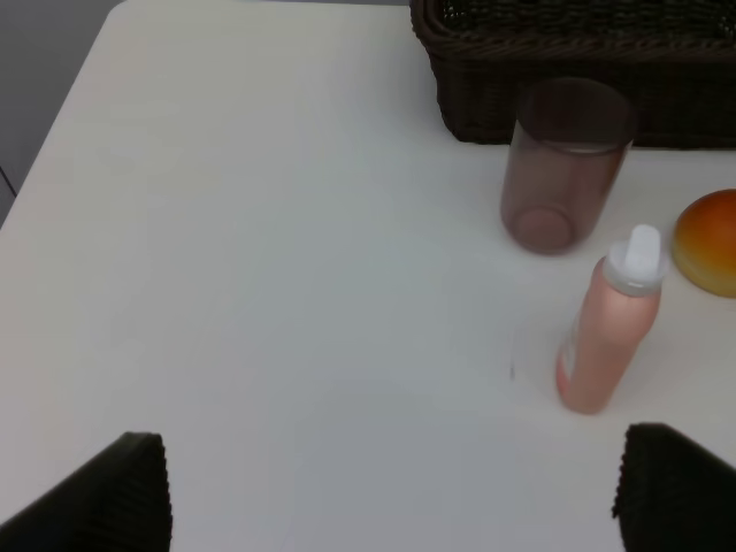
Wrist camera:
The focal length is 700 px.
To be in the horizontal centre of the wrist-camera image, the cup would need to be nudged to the left.
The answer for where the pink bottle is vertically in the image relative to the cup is down.
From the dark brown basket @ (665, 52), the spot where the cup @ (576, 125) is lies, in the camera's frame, 0.067 m left, 0.054 m down and 0.040 m back.
